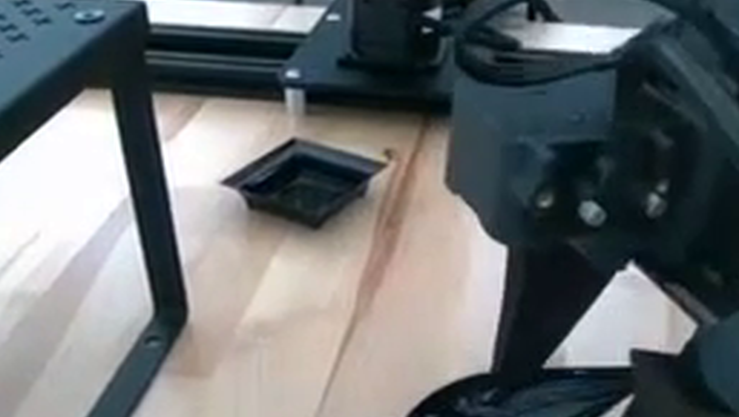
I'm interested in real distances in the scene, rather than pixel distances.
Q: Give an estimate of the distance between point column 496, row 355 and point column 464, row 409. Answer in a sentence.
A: It comes to 25 mm.
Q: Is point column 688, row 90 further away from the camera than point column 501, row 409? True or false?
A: false
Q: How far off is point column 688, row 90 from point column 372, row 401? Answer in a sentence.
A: They're about 181 mm apart.
